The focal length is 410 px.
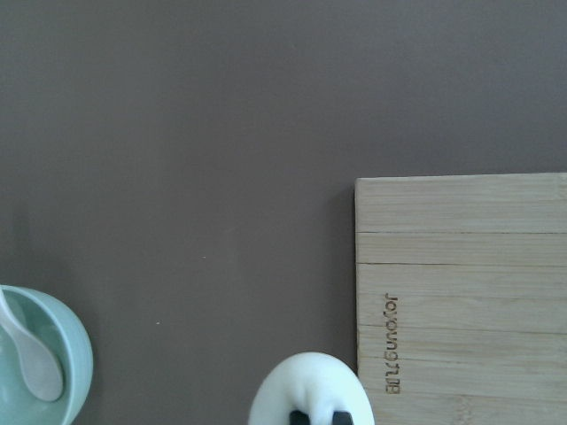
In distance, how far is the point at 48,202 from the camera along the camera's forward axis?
14.72 inches

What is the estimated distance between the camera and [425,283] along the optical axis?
29.5 cm

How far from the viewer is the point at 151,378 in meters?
0.346

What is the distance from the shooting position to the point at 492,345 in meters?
0.284

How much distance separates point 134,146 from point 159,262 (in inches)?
4.13

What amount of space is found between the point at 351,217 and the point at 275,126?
0.320 feet

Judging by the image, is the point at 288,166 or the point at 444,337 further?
the point at 288,166

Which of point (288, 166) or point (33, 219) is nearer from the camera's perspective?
point (288, 166)

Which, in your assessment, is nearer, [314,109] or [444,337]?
[444,337]

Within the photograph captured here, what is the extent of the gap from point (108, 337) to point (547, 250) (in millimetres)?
352

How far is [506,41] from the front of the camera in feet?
1.016

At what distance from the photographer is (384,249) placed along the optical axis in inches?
11.87

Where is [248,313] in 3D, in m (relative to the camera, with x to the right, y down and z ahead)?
(-0.029, 0.084, 0.334)

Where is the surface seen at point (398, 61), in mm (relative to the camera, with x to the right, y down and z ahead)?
(90, -118, 324)

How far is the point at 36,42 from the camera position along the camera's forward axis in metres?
0.387

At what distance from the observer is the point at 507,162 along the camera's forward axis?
0.304m

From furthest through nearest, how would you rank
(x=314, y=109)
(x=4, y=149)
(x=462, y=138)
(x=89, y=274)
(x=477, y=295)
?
(x=4, y=149) → (x=89, y=274) → (x=314, y=109) → (x=462, y=138) → (x=477, y=295)

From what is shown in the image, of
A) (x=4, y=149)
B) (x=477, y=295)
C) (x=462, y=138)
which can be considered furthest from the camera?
(x=4, y=149)

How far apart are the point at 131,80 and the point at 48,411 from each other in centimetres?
29.8

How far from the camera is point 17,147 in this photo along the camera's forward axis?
1.259 feet

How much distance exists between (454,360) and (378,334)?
5.4 centimetres

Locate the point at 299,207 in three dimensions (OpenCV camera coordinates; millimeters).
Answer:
(12, -3, 331)

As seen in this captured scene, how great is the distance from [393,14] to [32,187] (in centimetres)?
35.1
